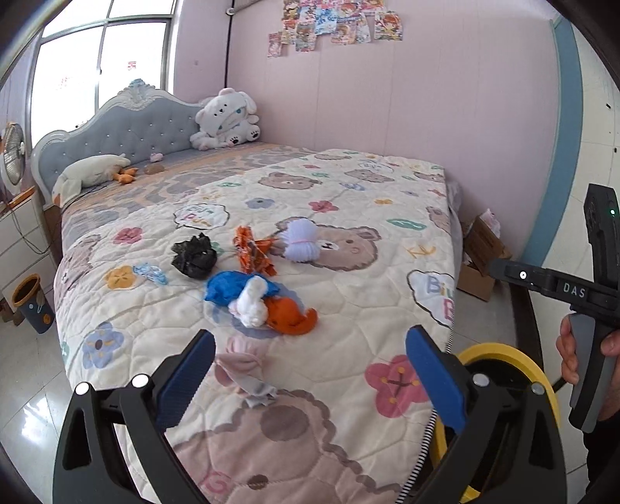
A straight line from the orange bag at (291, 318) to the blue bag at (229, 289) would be 0.087 m long.
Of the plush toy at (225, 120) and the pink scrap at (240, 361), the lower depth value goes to the pink scrap.
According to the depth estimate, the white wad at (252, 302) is 0.243 m from the camera.
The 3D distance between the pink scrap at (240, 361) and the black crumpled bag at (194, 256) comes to 0.216 m.
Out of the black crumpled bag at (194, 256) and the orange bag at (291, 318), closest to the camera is the orange bag.
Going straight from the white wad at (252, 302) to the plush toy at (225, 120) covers 2.156 m.
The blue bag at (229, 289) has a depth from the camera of 0.287 m.
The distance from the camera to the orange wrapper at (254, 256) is 0.373 m.
